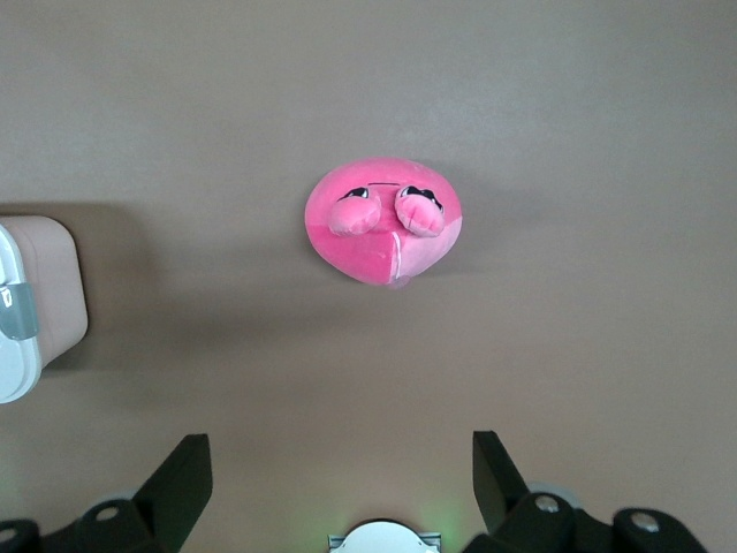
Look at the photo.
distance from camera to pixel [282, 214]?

approx. 616 millimetres

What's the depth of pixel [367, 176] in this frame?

approx. 487 millimetres

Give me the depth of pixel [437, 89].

approx. 569 millimetres

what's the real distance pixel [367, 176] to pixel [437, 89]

approx. 178 millimetres

